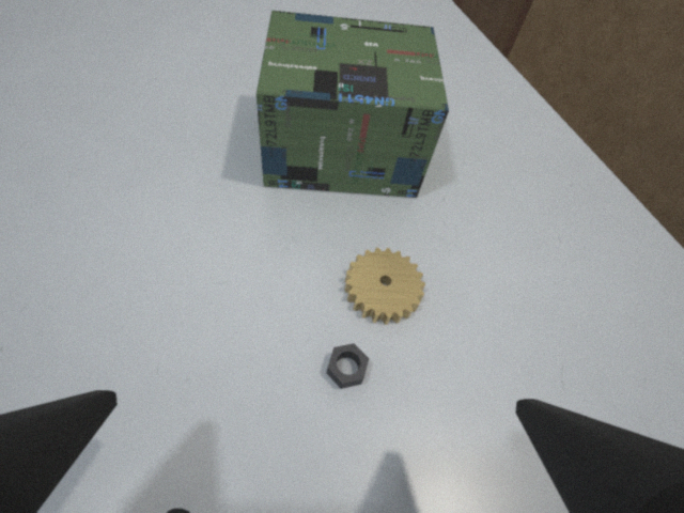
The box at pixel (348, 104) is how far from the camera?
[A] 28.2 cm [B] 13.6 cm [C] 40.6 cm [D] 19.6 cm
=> D
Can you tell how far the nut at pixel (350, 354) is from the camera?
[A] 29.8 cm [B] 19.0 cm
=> B
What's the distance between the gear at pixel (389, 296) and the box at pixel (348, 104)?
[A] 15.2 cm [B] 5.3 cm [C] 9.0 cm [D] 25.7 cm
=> C
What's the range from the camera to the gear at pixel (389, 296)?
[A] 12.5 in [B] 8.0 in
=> B
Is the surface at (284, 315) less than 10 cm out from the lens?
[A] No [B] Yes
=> A
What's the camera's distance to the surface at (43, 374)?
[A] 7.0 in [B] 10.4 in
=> A
